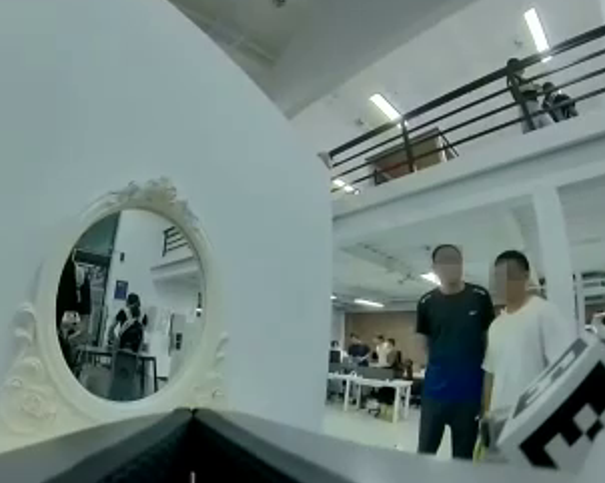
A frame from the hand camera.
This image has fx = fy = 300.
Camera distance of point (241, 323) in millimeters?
990 mm
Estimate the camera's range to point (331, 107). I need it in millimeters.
5550 mm
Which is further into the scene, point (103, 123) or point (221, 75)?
Point (221, 75)
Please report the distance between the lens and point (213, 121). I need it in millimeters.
1099 mm
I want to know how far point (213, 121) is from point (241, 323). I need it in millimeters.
771 mm
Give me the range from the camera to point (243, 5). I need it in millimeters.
4052 mm
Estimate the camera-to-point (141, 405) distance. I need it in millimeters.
663 mm
